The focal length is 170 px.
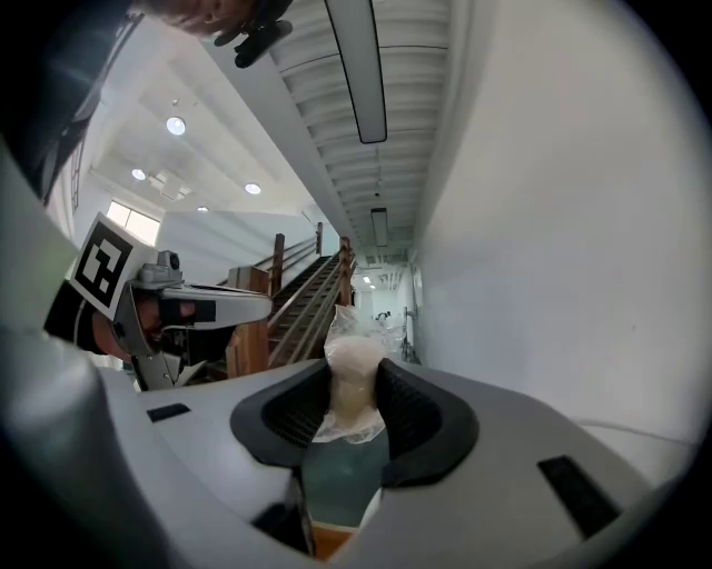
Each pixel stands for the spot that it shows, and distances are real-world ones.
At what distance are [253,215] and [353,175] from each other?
2.199 m

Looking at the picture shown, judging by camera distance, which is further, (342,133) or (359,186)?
(359,186)

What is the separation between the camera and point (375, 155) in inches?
58.50

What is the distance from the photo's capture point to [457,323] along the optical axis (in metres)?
1.262

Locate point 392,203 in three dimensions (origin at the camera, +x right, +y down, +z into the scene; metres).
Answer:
(0.565, -1.146, 2.359)

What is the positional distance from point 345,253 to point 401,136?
2.000 meters

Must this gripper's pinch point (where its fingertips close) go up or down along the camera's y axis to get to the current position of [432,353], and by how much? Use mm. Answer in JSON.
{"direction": "down", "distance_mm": 1020}

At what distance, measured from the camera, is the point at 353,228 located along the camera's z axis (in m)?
3.127

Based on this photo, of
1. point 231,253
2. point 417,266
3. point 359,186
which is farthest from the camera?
point 417,266

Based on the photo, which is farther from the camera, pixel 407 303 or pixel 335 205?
pixel 407 303

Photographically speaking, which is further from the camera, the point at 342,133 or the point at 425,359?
the point at 425,359

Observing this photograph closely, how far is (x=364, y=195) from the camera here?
2166 mm

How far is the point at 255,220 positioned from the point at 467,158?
340.5cm

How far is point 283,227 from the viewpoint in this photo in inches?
151.14

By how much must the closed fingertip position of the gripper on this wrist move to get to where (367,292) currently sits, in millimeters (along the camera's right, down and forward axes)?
(375, 308, 4560)

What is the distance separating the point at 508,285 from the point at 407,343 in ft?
12.762

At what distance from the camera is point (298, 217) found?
4507mm

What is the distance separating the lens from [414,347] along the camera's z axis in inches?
154.39

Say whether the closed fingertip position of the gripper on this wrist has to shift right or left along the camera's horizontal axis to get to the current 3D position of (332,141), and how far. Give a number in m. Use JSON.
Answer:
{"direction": "left", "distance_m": 0.207}

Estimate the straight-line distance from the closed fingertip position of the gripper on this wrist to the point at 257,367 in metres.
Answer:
0.878

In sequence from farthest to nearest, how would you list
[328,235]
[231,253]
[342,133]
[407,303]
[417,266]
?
[328,235] > [407,303] > [417,266] > [231,253] > [342,133]

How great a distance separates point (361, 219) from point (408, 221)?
0.887 metres

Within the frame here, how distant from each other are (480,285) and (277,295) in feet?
11.296

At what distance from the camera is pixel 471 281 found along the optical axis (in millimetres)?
999

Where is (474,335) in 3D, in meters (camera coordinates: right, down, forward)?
(0.802, 0.369, 0.951)

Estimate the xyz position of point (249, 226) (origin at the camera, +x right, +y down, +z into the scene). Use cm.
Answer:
(-196.8, -101.4, 277.0)

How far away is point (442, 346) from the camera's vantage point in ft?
5.580
